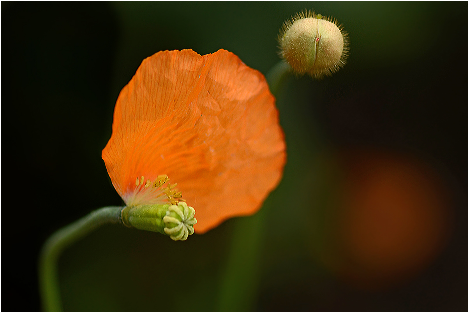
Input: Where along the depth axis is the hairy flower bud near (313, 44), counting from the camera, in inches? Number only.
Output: 5.0
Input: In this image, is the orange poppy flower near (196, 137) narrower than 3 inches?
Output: yes
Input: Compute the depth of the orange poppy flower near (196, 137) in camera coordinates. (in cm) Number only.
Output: 13.8
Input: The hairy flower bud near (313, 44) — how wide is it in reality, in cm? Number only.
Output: 1.4
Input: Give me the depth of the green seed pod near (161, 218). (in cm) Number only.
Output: 12.5
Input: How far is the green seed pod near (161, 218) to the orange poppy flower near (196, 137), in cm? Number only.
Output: 2.1
